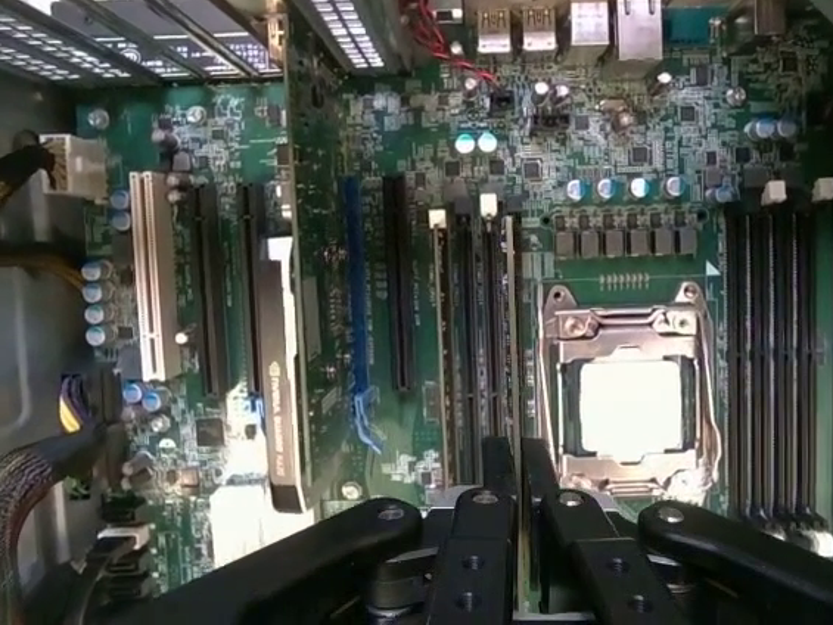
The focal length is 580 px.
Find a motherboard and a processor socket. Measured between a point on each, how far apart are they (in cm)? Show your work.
Motherboard: pixel (361, 277), depth: about 24.8 cm
Processor socket: pixel (627, 373), depth: about 24.5 cm
Difference across the image: about 12.0 cm
Depth difference = 24.8 - 24.5 = 0.3 cm
Distance = sqrt(difference across the image^2 + depth difference^2) = sqrt(12.0^2 + 0.3^2) = 12.0 cm
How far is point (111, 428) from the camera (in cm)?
24.0
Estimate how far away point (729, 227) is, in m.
0.24
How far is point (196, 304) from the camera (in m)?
0.24
